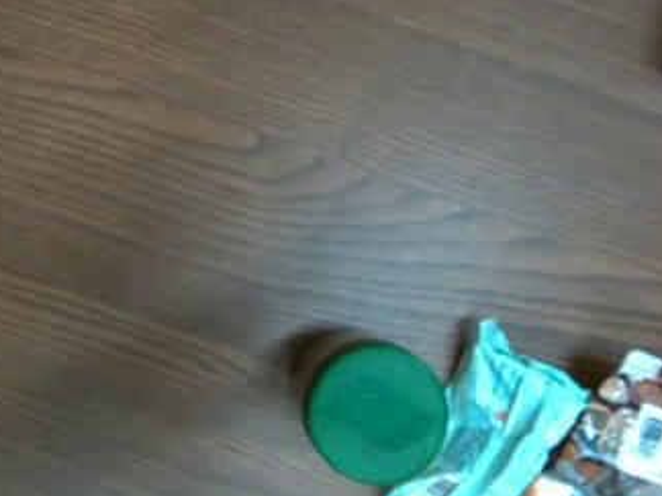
Input: Moving from the teal packet at pixel 517,401 to the green-lidded jar, does the horizontal pixel coordinate increase?
Output: no
Input: Suppose the teal packet at pixel 517,401 gets bumped leftward in the photo. Does that move it toward the centre?
Output: yes
